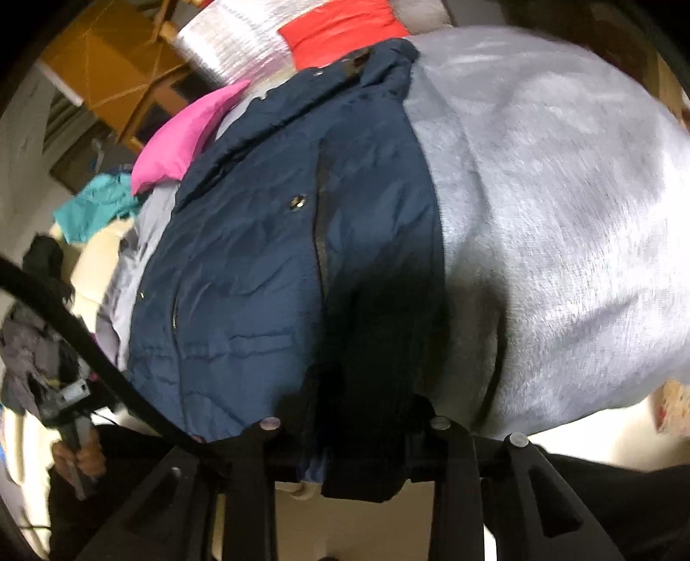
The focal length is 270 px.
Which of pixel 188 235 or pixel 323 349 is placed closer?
pixel 323 349

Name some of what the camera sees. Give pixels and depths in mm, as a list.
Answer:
- pink cushion (186,133): 498 mm

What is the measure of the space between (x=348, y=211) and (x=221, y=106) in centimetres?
75.0

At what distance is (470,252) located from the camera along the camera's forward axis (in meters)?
0.102

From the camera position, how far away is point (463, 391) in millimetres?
107

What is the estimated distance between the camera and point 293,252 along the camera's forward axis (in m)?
0.141

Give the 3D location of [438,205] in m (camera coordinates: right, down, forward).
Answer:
(0.043, -0.047, 0.116)

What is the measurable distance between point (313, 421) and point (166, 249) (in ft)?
1.104

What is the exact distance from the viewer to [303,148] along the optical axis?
18.7 cm

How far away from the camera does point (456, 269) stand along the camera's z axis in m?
0.105

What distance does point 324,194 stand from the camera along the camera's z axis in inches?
5.80

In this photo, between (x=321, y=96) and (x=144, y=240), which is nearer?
(x=321, y=96)

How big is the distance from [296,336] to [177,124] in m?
0.800

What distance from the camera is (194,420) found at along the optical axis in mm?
168

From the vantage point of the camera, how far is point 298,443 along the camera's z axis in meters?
0.071

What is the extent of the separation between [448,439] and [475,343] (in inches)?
1.81

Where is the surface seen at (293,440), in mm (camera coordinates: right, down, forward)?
(-17, 42, 73)

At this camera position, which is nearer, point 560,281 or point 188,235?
point 560,281
